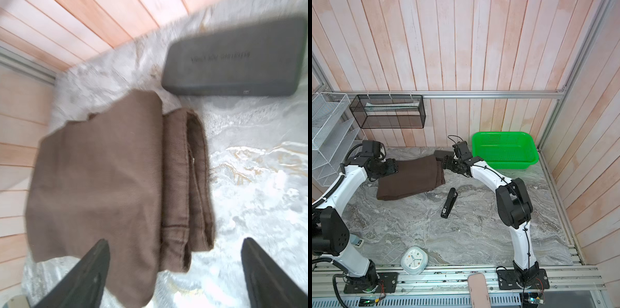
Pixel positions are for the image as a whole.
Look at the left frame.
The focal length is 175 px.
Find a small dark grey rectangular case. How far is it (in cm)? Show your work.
Location: (233, 57)
Edges: (166, 54), (304, 54)
Apparent size = 304 - 166 = 138 px
Physical size ≈ 15.9 cm
Distance = focal length * physical size / apparent size = 175 * 15.9 / 138 = 20.2 cm
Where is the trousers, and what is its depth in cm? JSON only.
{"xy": [98, 185], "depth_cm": 24.8}
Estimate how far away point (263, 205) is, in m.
0.18
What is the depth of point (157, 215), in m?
0.19
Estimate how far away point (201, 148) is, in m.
0.22
